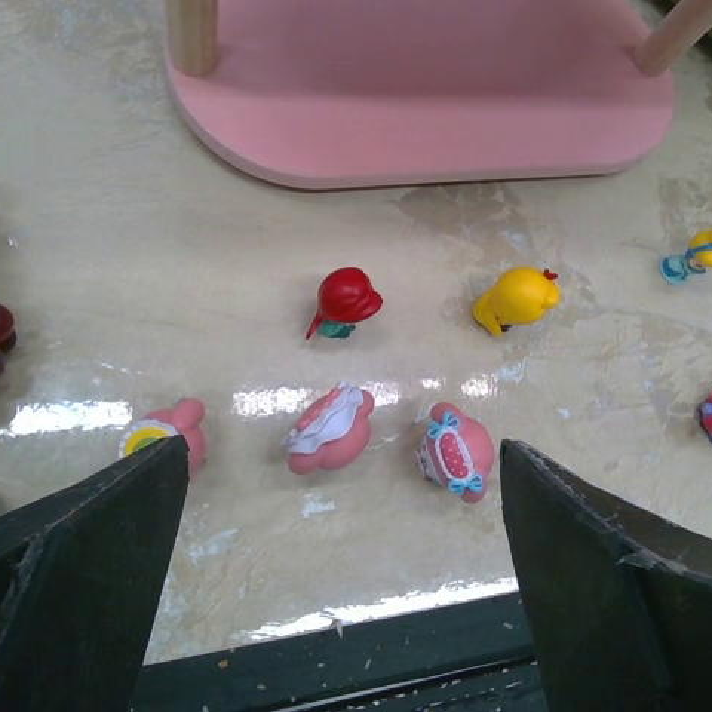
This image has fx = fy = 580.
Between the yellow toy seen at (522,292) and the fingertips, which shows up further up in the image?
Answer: In the image, the yellow toy seen at (522,292) appears further up.
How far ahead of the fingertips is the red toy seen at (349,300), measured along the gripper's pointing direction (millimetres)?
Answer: The approach-axis offset between the TCP and the red toy seen at (349,300) is 164mm.
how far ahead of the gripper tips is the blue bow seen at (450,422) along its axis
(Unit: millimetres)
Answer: The remaining forward travel before the fingers are even with the blue bow seen at (450,422) is 108mm.
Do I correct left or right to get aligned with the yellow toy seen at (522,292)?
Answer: Compared with the jaws, the yellow toy seen at (522,292) is off to the right.
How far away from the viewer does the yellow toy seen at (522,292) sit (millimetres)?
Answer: The distance between the lens and the yellow toy seen at (522,292) is 356mm.
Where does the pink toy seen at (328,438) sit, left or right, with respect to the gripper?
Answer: For alignment with the pink toy seen at (328,438), the direction of travel is left.
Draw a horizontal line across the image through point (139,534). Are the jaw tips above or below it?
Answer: In the image, the jaw tips are above point (139,534).
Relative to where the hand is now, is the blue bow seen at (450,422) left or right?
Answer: To bring the tool in line with the blue bow seen at (450,422), nudge it right.
